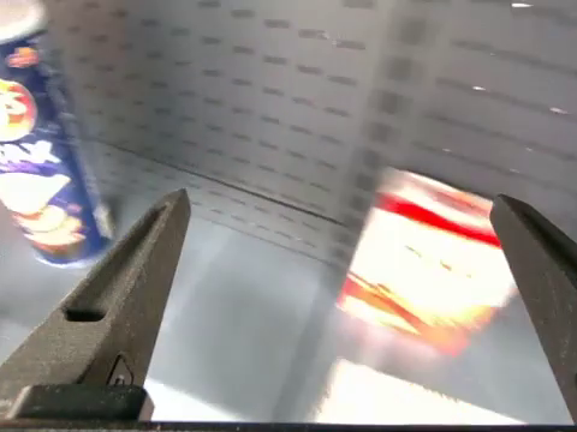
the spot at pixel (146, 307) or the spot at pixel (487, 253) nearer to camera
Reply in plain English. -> The nearer one is the spot at pixel (146, 307).
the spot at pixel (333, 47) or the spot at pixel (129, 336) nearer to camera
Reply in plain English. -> The nearer one is the spot at pixel (129, 336).
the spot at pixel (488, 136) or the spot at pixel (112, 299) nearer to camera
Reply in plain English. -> The nearer one is the spot at pixel (112, 299).
